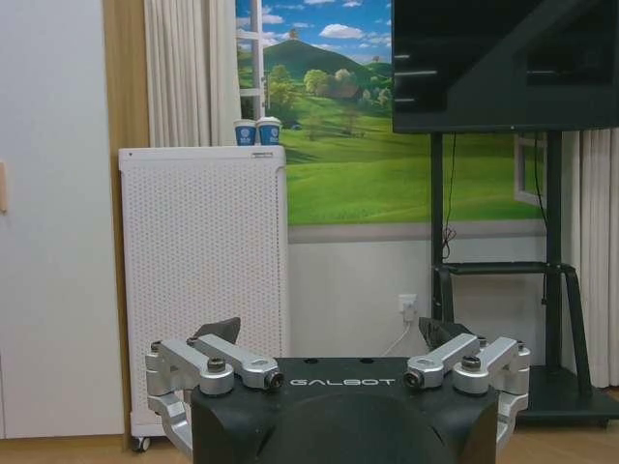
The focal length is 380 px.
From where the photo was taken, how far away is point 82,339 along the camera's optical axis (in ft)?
4.241

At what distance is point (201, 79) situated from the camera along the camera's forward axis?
5.252ft

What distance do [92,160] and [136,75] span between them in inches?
17.82

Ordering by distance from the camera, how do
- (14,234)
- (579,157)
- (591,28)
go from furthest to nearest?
1. (579,157)
2. (591,28)
3. (14,234)

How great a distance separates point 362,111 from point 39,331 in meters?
1.543

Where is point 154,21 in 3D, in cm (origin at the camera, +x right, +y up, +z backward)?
(-65.2, 90.0, -157.1)

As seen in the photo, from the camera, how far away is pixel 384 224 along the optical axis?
70.52 inches

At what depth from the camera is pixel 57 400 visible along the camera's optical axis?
1304 millimetres

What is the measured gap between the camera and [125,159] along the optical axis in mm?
1272

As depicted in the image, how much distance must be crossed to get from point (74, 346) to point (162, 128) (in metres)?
0.911

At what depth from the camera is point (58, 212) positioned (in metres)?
1.261

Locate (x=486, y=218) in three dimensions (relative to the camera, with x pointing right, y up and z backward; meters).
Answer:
(0.831, 0.089, -1.800)

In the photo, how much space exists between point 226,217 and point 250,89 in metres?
0.755

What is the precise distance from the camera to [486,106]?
1.521 m

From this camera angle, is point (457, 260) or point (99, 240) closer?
point (99, 240)

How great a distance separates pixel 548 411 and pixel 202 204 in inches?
57.71

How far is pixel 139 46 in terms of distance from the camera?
1516 millimetres

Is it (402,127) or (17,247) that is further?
(402,127)

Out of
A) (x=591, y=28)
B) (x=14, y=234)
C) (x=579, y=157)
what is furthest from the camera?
(x=579, y=157)

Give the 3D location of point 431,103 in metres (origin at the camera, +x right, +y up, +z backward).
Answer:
(0.486, 0.538, -1.522)

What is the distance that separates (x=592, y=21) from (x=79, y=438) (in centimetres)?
247.8

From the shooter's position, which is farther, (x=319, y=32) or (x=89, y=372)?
(x=319, y=32)

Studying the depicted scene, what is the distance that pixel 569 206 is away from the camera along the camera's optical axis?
5.546ft
